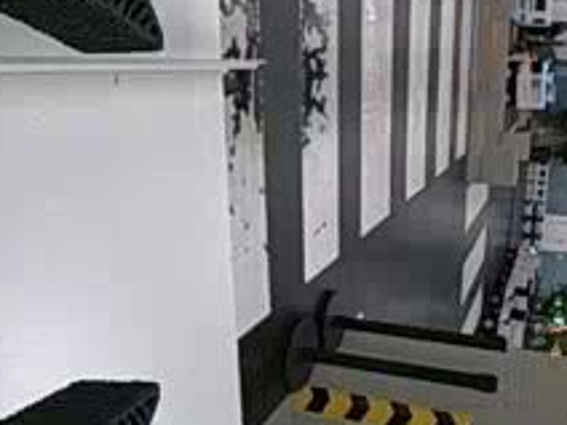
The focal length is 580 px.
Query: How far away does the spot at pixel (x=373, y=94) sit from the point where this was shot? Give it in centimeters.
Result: It's about 321.8 cm away.
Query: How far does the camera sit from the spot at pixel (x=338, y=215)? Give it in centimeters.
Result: Somewhere near 291.9 cm.
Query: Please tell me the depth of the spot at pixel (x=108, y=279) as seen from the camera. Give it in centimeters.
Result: Its depth is about 47.0 cm.
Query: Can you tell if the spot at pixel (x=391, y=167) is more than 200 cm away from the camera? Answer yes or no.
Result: Yes
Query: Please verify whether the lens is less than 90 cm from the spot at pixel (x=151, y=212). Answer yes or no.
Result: Yes
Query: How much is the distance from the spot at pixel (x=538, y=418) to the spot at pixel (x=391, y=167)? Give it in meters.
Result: They're about 1.856 m apart.
